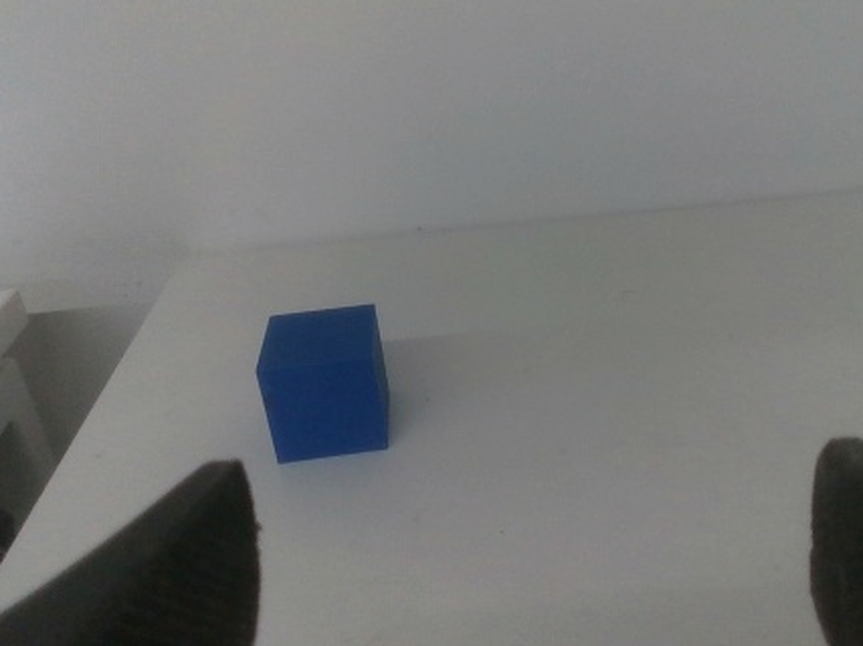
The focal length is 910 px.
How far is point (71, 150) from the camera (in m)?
0.610
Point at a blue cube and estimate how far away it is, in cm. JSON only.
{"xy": [322, 380], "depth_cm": 40.1}
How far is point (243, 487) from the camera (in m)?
0.114
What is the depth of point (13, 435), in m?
0.630
